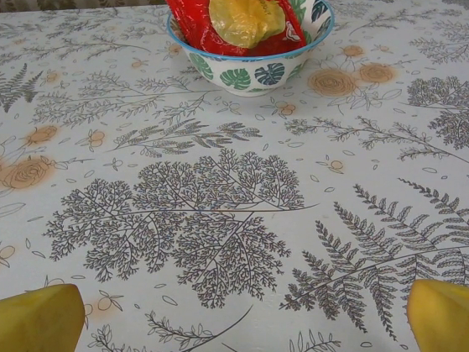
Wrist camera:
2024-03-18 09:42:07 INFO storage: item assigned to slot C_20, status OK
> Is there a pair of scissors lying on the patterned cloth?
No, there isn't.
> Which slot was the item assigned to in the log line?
C_20
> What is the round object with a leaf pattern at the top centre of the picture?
A bowl
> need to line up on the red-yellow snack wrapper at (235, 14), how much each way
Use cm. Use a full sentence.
The gripper is lined up with the red-yellow snack wrapper at (235, 14) once it moves 0.4 cm to the left and 7.6 cm up.
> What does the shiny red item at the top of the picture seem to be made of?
It seems to be made of thin, shiny plastic packaging film.
